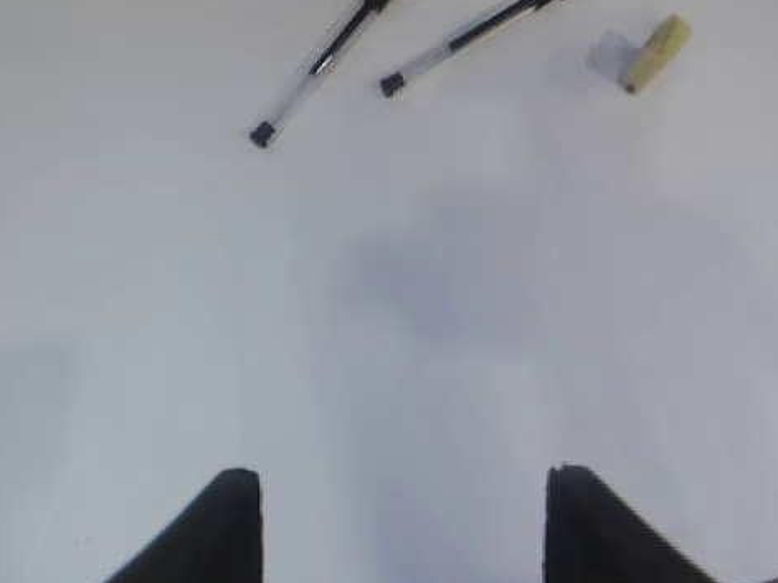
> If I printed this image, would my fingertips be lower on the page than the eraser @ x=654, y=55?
yes
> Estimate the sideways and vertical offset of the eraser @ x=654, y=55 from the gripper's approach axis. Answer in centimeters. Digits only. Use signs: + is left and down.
[-10.9, -4.9]
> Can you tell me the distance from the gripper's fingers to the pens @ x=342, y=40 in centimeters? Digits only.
28.8
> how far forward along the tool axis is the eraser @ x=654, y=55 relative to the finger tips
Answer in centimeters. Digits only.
26.8
